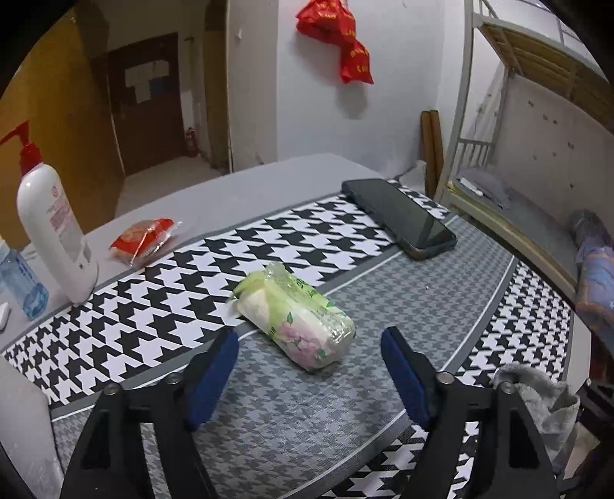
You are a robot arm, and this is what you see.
Not the length, the width: how wide is the tissue pack?
(A) 10.8 cm
(B) 4.1 cm
(C) 2.5 cm
(D) 6.6 cm
Answer:
B
Is the houndstooth cloth or is the tissue pack the farther one from the camera?
(A) the tissue pack
(B) the houndstooth cloth
Answer:
B
If I drew a straight line from the black phone seen at x=403, y=219 to the tissue pack seen at x=296, y=319, how long would it be?
(A) 6.1 cm
(B) 18.3 cm
(C) 10.6 cm
Answer:
B
Which has the lower depth value, the red snack packet or the black phone?
(A) the red snack packet
(B) the black phone
Answer:
A
